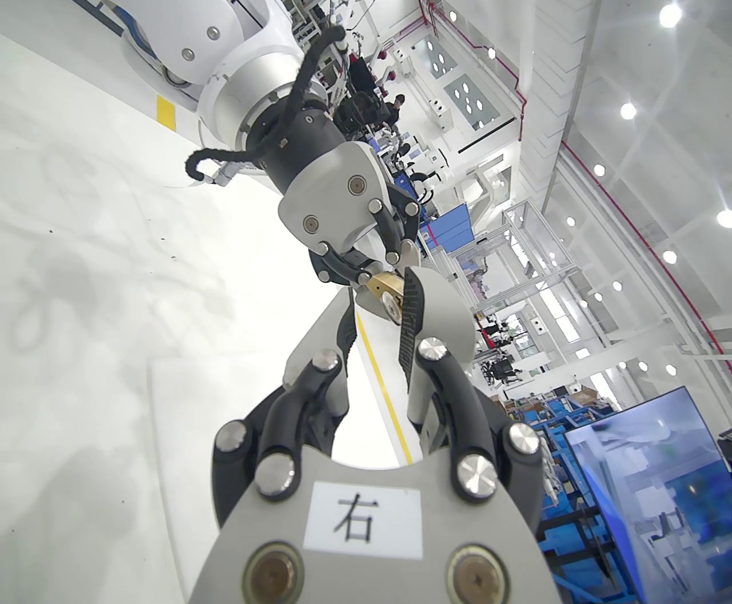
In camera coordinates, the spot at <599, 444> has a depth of 157.3 centimetres.
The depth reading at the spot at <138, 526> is 17.1 centimetres.
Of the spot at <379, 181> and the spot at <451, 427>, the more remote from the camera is the spot at <379, 181>.
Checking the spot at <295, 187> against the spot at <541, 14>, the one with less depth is the spot at <295, 187>.
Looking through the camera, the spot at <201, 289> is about 31.1 centimetres away.
